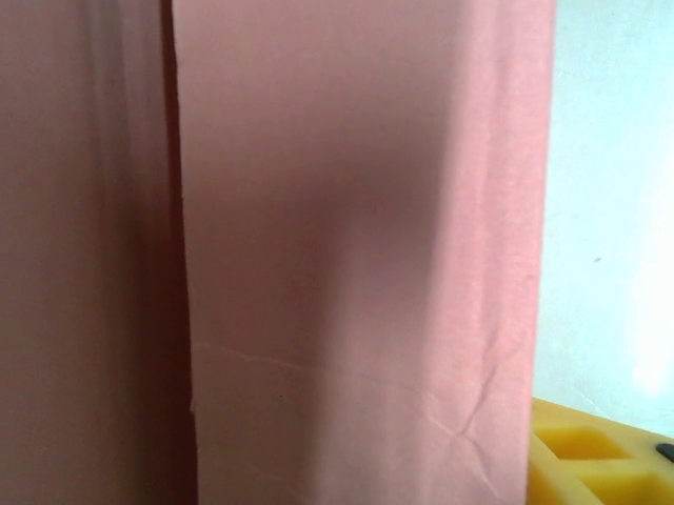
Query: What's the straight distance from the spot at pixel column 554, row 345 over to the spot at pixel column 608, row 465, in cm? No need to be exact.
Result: They're about 9 cm apart.
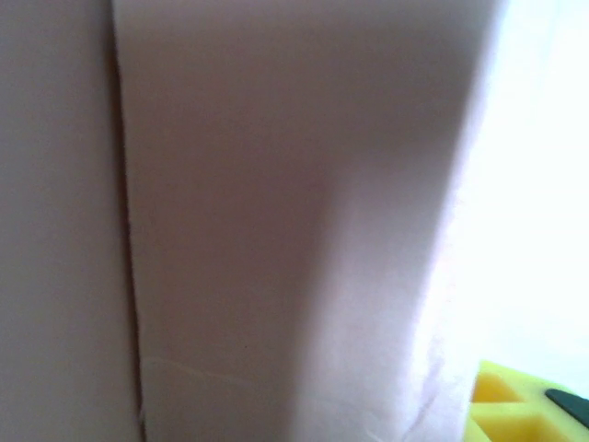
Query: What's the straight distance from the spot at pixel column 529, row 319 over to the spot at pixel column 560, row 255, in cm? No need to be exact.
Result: They're about 3 cm apart.
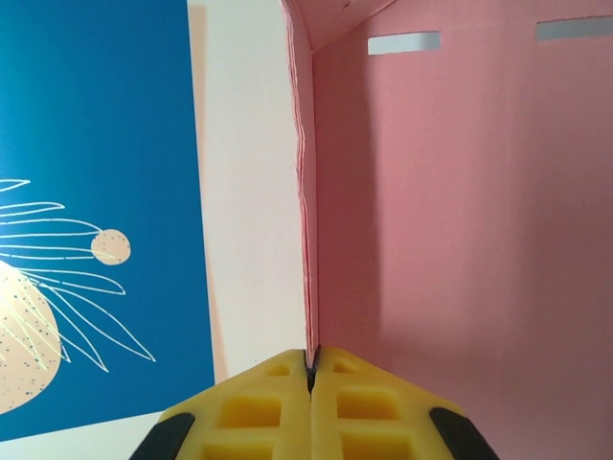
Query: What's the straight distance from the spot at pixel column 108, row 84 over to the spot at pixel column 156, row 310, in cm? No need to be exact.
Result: They're about 22 cm apart.
